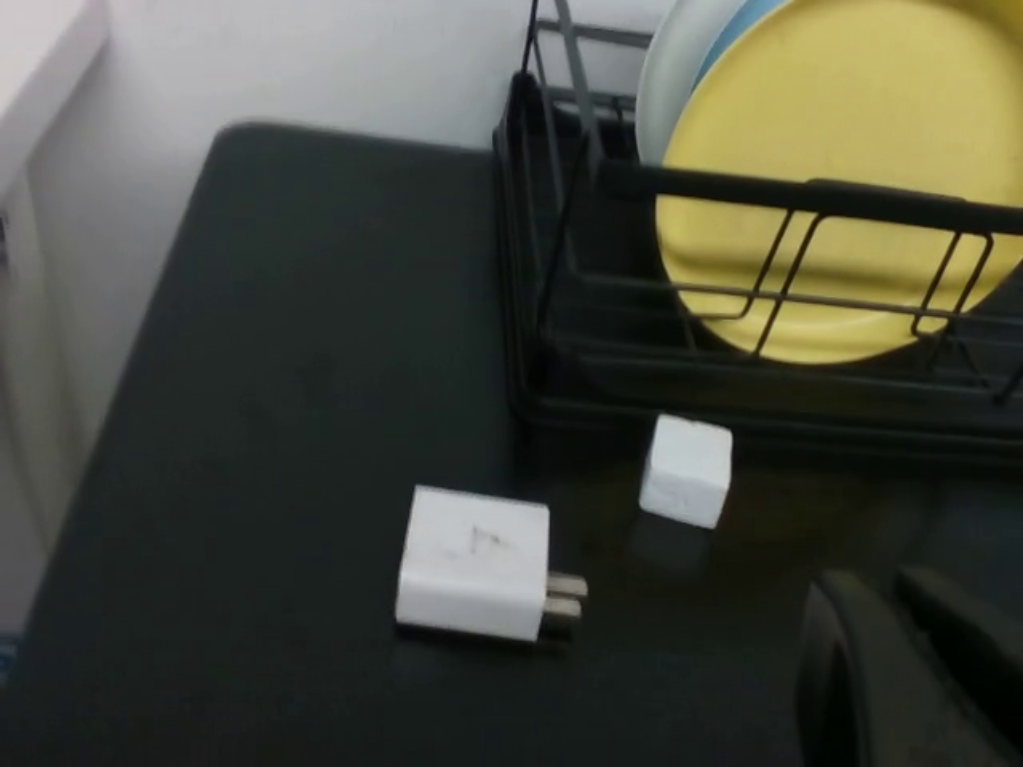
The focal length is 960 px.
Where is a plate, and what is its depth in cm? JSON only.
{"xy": [860, 91], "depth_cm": 46.9}
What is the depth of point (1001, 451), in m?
0.482
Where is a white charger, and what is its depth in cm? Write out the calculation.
Position in the image: (473, 576)
Edges: (485, 634), (504, 500)
Size in pixels = sqrt((504 - 485)^2 + (634 - 500)^2) = 135 px
Real size: about 5.2 cm
Distance from the camera = focal length * real size / size in pixels = 960 * 5.2 / 135 = 37.0 cm
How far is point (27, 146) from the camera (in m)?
0.556
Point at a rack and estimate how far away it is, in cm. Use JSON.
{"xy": [605, 350], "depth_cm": 47.3}
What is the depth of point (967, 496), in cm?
46.6
